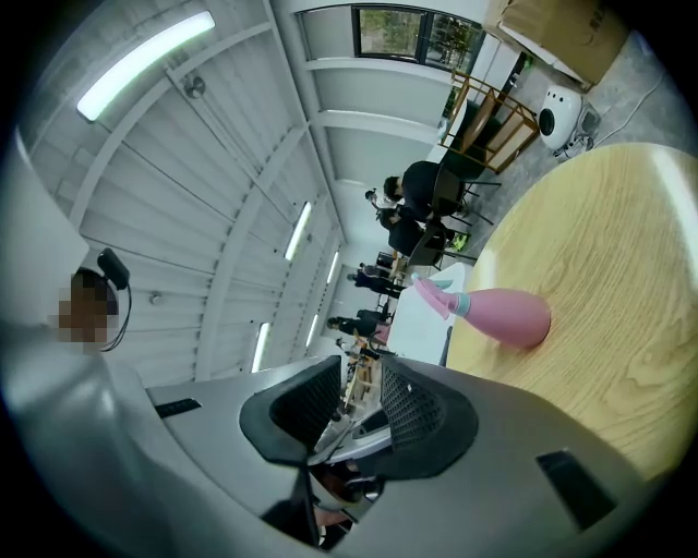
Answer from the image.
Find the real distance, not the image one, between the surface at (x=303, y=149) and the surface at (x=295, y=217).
around 1.28 m
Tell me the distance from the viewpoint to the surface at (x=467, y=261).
around 1.51 m
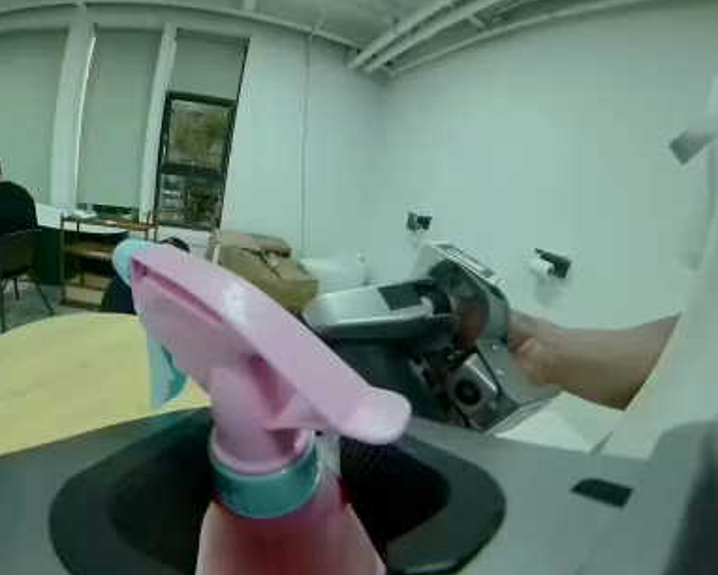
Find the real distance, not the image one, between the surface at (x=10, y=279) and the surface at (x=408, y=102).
around 3.39 m
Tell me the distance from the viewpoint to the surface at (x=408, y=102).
around 2.43 m
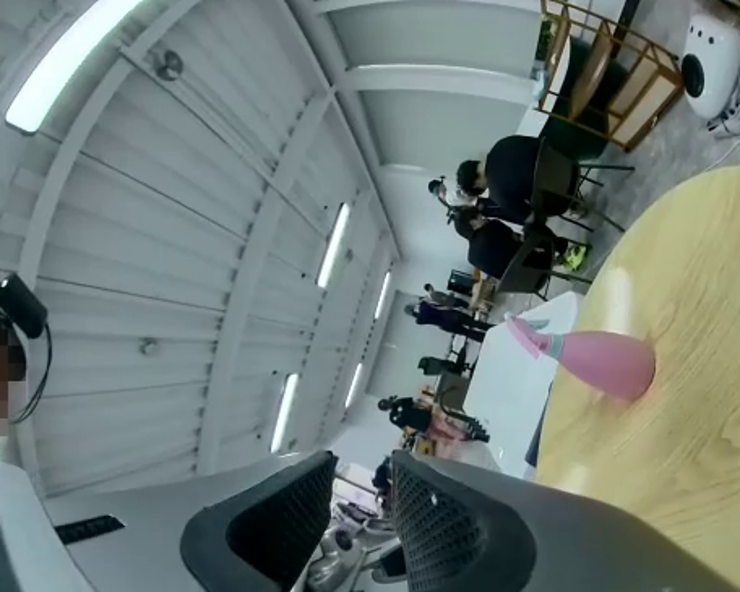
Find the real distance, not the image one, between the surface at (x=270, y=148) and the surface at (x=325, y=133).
around 0.96 m
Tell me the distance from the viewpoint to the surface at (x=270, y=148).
around 2.08 m
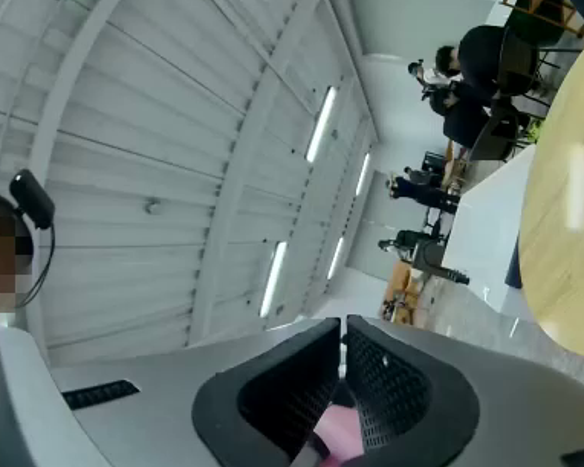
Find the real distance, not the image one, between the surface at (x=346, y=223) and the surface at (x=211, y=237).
around 2.76 m
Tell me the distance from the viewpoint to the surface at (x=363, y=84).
around 3.75 m
